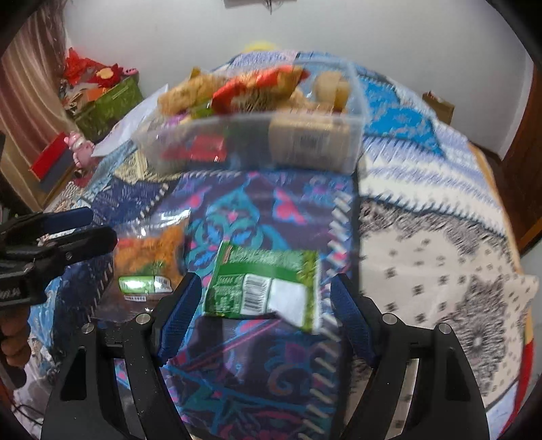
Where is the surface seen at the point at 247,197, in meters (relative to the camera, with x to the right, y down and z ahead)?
(-0.016, -0.024, 0.184)

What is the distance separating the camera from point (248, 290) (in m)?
0.115

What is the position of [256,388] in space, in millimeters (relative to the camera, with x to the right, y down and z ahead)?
(-4, 94, 93)

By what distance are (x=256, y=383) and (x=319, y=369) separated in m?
0.037

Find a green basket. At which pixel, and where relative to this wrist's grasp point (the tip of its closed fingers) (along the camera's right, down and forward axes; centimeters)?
(108, 102), offset (-106.8, -87.6, 81.7)

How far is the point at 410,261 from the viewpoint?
0.376ft

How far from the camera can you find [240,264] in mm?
129

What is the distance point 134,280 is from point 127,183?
22.1 centimetres

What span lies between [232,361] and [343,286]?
0.079 metres

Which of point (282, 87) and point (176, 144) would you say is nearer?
point (282, 87)

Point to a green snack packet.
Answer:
(264, 284)

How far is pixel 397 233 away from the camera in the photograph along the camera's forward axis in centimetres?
14.7

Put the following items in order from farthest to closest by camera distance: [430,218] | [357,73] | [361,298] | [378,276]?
[357,73] → [430,218] → [378,276] → [361,298]

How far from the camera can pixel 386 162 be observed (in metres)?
0.192

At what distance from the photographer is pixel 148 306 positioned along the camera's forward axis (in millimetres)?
124

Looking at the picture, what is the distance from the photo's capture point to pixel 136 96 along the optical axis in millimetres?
1178

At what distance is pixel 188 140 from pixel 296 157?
0.113 m

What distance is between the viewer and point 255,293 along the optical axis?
0.114 m

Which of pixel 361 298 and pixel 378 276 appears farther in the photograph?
pixel 378 276
